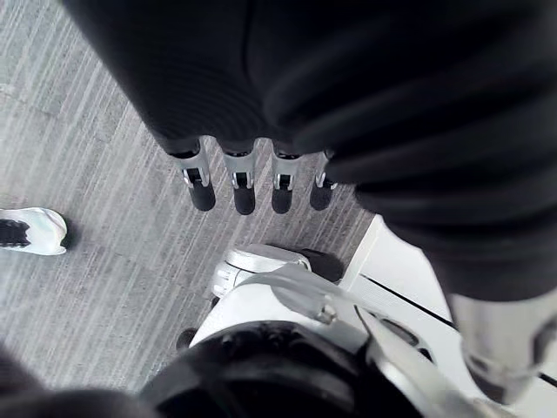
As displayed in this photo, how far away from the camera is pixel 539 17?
0.125 ft

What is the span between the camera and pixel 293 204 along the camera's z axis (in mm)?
602

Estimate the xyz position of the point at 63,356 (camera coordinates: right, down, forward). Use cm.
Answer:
(-54.0, 33.8, 63.8)

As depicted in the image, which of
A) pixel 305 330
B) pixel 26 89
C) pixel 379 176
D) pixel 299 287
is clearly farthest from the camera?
pixel 26 89

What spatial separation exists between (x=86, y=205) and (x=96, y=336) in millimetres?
315

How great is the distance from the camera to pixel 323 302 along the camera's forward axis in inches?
4.39

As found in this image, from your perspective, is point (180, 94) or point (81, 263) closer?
point (180, 94)

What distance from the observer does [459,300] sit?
0.067m

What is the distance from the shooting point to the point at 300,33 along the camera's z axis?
0.045 meters

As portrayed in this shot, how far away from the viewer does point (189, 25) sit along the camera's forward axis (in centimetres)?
4.7

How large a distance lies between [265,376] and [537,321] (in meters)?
0.072

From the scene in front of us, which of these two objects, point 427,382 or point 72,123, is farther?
point 72,123

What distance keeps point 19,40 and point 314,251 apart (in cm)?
81.8

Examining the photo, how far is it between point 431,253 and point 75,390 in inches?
3.28

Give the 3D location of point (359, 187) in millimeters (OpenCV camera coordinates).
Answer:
(20, -8, 71)

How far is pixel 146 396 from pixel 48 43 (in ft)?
2.738

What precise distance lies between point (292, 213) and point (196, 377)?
0.529 meters

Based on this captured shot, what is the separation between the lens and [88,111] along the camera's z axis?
0.602 metres

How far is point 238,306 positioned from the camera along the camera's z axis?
4.80 inches

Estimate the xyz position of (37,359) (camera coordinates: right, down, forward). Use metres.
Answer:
(-0.602, 0.344, 0.633)

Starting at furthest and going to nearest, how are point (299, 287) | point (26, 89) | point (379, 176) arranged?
point (26, 89) → point (299, 287) → point (379, 176)

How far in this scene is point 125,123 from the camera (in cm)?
60.5
